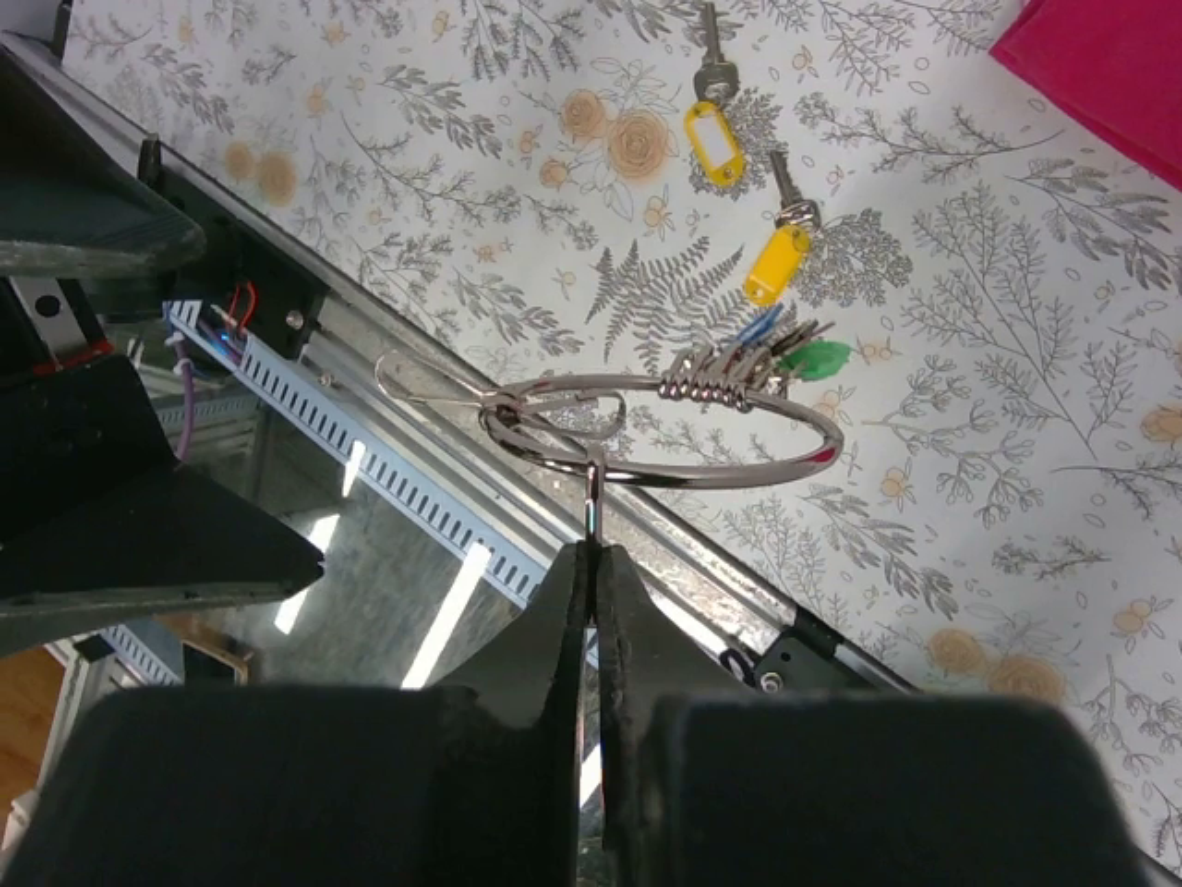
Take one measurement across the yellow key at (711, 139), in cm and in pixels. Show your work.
Actual span ≈ 4.8 cm
Edges: (694, 105), (732, 181)
Span in the image = √((732 - 694)² + (181 - 105)²) = 85 px
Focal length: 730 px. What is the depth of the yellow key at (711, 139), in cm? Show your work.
Distance from the camera = focal length · actual span / span in the image = 730 · 4.8 / 85 = 41.2 cm
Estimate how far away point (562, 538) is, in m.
0.513
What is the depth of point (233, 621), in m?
0.672
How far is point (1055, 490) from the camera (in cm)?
38.5
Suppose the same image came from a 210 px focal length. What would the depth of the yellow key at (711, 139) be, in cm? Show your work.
Distance from the camera = focal length · actual span / span in the image = 210 · 4.8 / 85 = 11.9 cm
